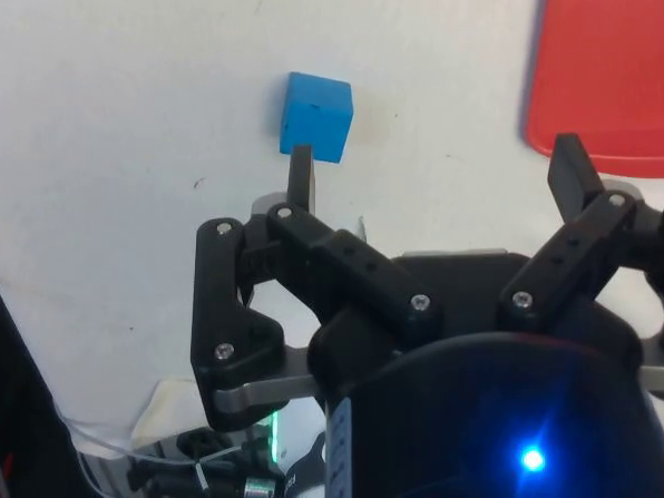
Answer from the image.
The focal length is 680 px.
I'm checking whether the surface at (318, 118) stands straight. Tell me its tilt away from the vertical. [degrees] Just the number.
90
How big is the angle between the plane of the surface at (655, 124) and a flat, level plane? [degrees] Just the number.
11
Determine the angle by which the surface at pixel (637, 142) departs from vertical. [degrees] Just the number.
42
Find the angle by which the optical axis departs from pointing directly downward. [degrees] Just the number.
40
